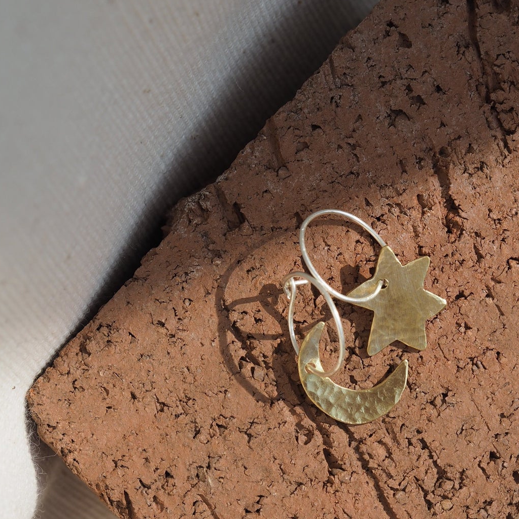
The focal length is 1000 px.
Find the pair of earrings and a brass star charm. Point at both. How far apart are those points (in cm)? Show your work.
Pair of earrings: pixel (387, 325), depth: about 23.6 cm
Brass star charm: pixel (399, 302), depth: about 23.5 cm
Offset in the image plane: about 0.6 cm
Depth offset = 23.6 - 23.5 = 0.1 cm
Distance = sqrt(offset in the image plane^2 + depth offset^2) = sqrt(0.6^2 + 0.1^2) = 0.6 cm
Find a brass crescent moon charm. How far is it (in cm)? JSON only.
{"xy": [346, 396], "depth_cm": 23.4}
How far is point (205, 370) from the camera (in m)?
0.235
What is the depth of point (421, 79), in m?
0.242
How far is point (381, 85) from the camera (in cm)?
24.1
